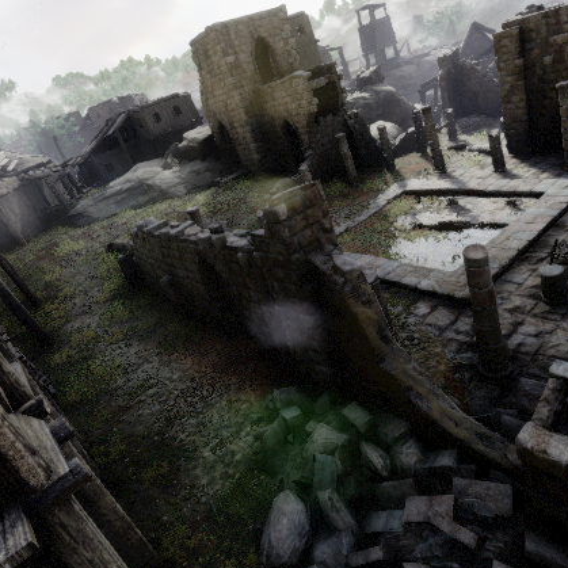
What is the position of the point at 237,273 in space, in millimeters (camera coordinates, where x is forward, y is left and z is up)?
(11862, 1268, 334)

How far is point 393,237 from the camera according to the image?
19915mm

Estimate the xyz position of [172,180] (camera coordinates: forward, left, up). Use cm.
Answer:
(3288, 860, 804)

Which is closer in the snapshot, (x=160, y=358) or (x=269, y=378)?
(x=269, y=378)

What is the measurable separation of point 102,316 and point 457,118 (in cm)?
3062

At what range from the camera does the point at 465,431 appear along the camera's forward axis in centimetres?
819

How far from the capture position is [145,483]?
10.3 m

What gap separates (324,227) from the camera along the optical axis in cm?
912

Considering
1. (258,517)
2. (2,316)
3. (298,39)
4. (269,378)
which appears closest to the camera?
(258,517)

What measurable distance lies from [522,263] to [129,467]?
13.3 m

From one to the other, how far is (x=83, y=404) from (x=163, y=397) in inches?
112

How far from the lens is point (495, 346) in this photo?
10152 mm

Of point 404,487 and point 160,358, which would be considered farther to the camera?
point 160,358

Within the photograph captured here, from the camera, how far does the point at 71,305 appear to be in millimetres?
21067

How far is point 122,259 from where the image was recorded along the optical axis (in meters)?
20.6

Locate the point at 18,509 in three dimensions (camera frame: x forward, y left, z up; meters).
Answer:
(4.68, 2.76, -2.31)

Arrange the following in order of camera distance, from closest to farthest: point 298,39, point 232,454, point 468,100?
point 232,454, point 468,100, point 298,39

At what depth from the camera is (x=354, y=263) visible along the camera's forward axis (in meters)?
8.66

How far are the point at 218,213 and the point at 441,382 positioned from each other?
1861cm

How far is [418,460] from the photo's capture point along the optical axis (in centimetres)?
814

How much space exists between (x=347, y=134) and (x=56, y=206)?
22.7 metres

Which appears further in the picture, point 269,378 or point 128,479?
point 269,378

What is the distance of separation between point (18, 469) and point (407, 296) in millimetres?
12350
